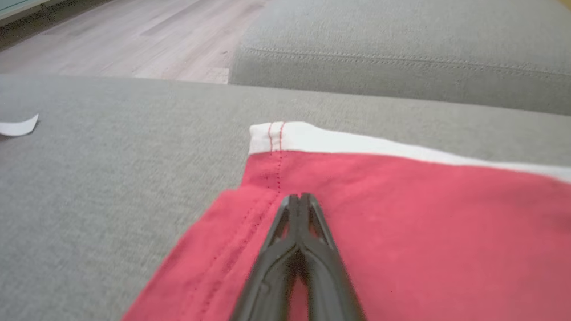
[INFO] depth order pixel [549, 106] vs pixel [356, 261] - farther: pixel [549, 106]
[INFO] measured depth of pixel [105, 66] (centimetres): 127
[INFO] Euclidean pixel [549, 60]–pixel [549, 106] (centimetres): 5
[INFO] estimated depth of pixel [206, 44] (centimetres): 136
